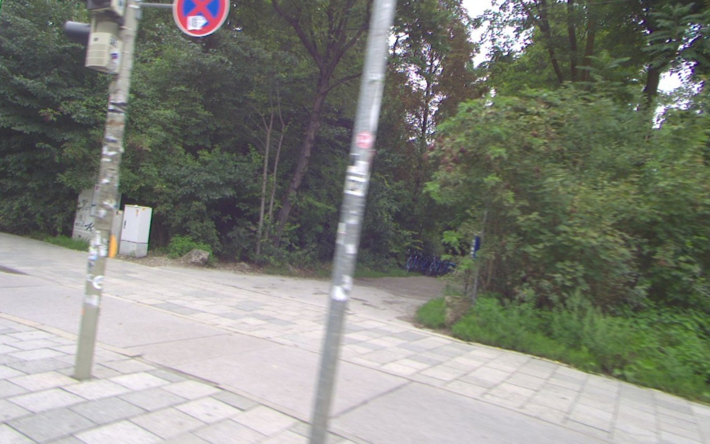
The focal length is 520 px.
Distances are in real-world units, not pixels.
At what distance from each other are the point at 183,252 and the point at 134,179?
83.5 inches

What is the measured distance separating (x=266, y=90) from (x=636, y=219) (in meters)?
9.90

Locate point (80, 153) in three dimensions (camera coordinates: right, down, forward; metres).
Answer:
(-6.78, -1.62, 12.49)

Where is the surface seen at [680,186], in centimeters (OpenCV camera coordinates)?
(500, -53, 815)

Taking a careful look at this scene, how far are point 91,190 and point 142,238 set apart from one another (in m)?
2.26

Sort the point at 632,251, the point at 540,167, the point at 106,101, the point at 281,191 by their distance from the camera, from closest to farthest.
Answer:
the point at 632,251 → the point at 540,167 → the point at 106,101 → the point at 281,191

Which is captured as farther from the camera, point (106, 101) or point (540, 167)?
point (106, 101)

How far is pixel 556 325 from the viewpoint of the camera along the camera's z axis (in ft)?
24.8

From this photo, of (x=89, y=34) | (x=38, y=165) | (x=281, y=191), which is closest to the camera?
(x=89, y=34)

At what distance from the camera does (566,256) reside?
8.08 m

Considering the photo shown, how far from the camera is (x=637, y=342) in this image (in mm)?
7298

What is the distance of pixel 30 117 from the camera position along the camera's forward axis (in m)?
12.6

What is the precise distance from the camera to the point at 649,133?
1047 cm

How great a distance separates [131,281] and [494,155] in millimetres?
6371

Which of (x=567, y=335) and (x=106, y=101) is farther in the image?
(x=106, y=101)

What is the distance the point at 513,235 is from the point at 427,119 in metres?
26.1

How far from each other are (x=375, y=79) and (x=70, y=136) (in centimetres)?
1153

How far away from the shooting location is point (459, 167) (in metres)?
8.87

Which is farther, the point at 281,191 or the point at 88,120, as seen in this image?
the point at 281,191

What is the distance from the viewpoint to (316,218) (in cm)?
1776

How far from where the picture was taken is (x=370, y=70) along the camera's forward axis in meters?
2.93

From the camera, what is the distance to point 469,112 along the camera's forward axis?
351 inches

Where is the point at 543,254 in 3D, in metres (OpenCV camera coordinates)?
(2.84, 0.47, 7.92)
